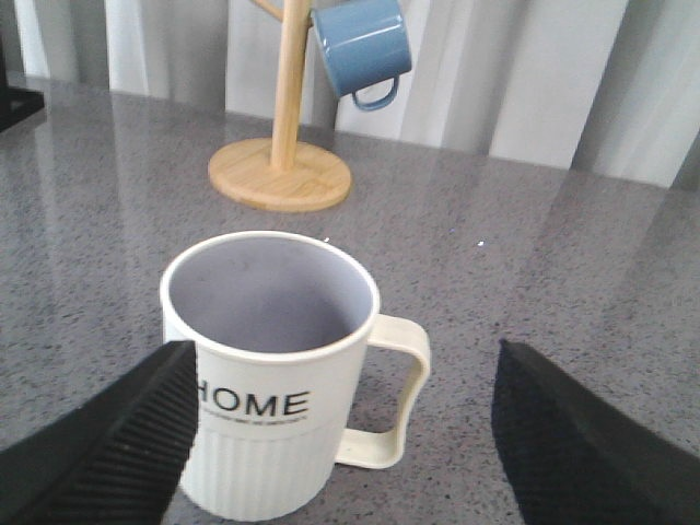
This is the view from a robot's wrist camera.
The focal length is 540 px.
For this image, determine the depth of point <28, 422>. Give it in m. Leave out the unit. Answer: 0.255
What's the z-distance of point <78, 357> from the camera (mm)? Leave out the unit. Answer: 293
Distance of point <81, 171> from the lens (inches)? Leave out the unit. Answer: 18.4
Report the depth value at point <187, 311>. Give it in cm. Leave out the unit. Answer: 22.4
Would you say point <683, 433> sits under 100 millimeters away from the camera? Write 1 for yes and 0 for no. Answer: 0
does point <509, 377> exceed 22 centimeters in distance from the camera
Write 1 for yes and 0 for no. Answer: 0
